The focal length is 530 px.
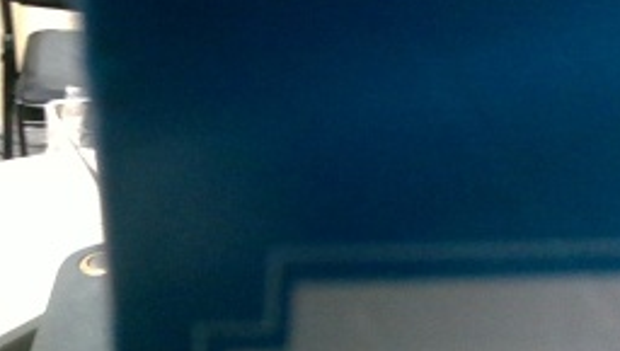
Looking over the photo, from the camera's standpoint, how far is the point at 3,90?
1008 mm

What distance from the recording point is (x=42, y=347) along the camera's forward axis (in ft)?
0.213

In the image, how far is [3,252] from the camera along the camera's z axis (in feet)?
1.217

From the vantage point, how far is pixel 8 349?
0.070 metres

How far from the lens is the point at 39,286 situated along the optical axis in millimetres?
357

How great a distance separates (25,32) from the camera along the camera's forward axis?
4.190ft

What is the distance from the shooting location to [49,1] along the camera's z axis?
917mm
